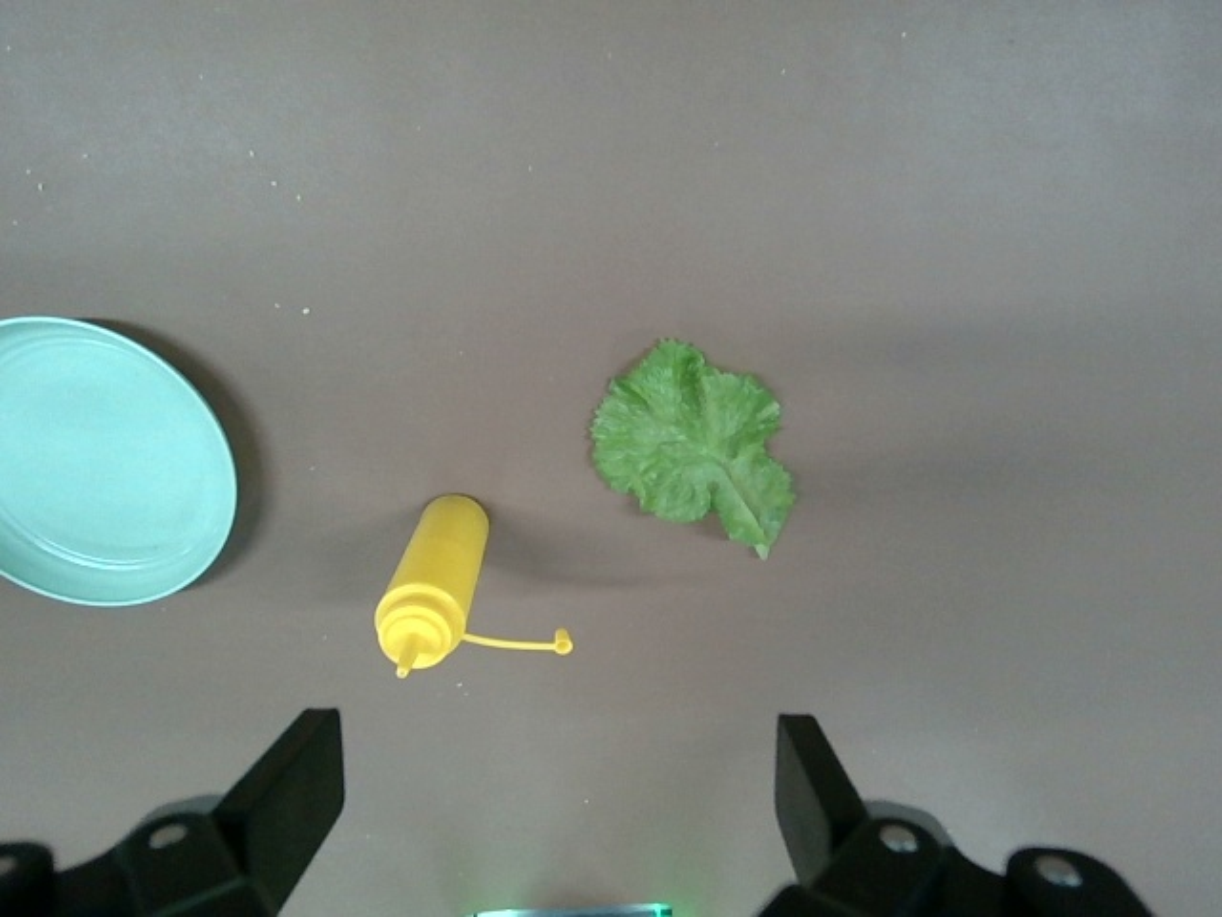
Suppose someone exchanges the positions of the leaf and the yellow bottle at (x=422, y=612); where would the yellow bottle at (x=422, y=612) sit relative to the leaf in the photo, right or left?
right
Should the camera pan right to bring the mint-green plate at (x=117, y=463) to the centre of the shot?
no
Which side of the yellow bottle at (x=422, y=612) would you tap to send it toward the middle of the picture, left or right?
left
